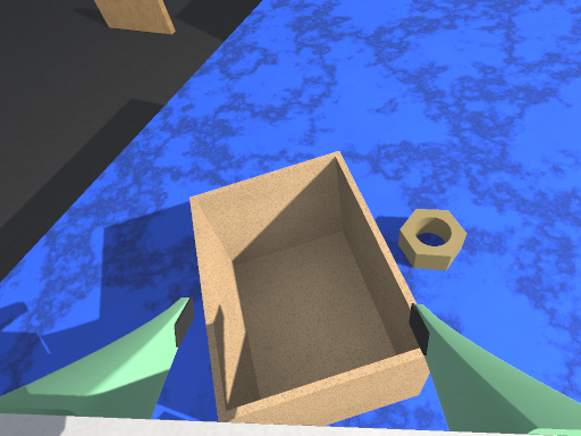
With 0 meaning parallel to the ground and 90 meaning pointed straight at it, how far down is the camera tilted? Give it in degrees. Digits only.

53

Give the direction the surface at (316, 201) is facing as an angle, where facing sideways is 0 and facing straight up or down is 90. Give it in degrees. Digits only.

0

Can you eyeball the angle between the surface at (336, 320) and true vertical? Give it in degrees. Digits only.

90

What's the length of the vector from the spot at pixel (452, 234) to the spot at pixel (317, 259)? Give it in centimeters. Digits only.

9.7

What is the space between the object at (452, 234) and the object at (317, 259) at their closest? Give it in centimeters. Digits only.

3.2

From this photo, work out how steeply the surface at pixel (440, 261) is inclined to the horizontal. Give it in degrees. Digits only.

89

